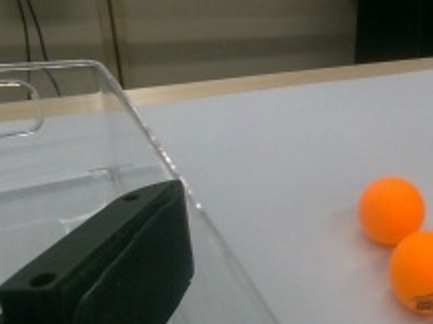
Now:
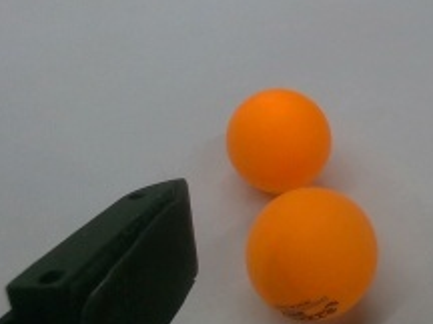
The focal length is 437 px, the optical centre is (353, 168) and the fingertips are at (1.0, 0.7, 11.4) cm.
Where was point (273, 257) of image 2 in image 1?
[408, 268]
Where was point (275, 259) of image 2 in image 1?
[410, 269]
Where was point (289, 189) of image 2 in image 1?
[408, 235]
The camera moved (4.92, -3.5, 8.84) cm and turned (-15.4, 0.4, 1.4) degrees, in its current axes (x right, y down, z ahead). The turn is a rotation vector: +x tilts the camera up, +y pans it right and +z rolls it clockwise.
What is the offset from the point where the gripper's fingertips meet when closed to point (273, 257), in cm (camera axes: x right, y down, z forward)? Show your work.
Match in image 1: (408, 268)
Lens distortion: small
Without the rotation = (408, 268) rotated by (15.4, -0.4, -1.4) degrees = (405, 148)
Parallax in x = 405 - 273 = 132 px
Pixels from centre = 405 - 353 = 52 px
Depth = (focal length · move right - pixels from centre · move ahead) / parallax = (437 · 4.92 - 52 · 8.84) / 132 = (2150.04 - 459.68) / 132 = 1690.36 / 132 = 12.8 cm
Right of the camera = (x - centre x) · depth / focal length = (273 - 353) · 12.8 / 437 = -2.3 cm
Down from the camera = (y - centre y) · depth / focal length = (257 - 168) · 12.8 / 437 = 2.6 cm
Offset = (right, down, depth) - fingertips = (-2.3, 2.6, 12.8) - (1.0, 0.7, 11.4) = (-3.3, 1.9, 1.4) cm
Would the fingertips close on that exact spot? no
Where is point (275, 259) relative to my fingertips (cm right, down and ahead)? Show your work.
Match in image 1: (410, 269)
Lens distortion: small
Without the rotation = (410, 269) rotated by (15.4, -0.4, -1.4) degrees = (406, 148)
Parallax in x = 406 - 275 = 131 px
Pixels from centre = 406 - 353 = 53 px
Depth = (focal length · move right - pixels from centre · move ahead) / parallax = (437 · 4.92 - 53 · 8.84) / 131 = (2150.04 - 468.52) / 131 = 1681.52 / 131 = 12.8 cm
Right of the camera = (x - centre x) · depth / focal length = (275 - 353) · 12.8 / 437 = -2.3 cm
Down from the camera = (y - centre y) · depth / focal length = (259 - 168) · 12.8 / 437 = 2.7 cm
Offset = (right, down, depth) - fingertips = (-2.3, 2.7, 12.8) - (1.0, 0.7, 11.4) = (-3.3, 2.0, 1.4) cm
Would the fingertips close on that exact spot? no
